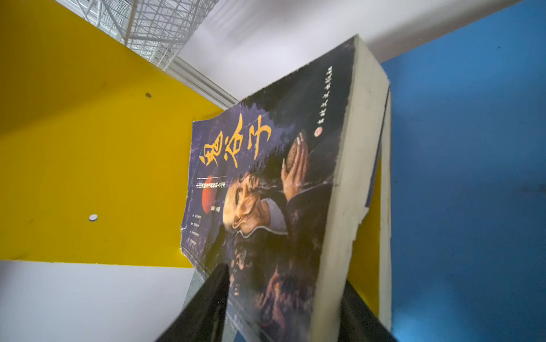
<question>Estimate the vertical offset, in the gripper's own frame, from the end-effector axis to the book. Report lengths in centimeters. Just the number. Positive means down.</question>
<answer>-4.8</answer>
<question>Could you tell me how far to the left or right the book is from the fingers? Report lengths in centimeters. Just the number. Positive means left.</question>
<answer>-0.7</answer>
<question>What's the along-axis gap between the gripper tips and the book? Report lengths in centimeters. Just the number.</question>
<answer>2.7</answer>
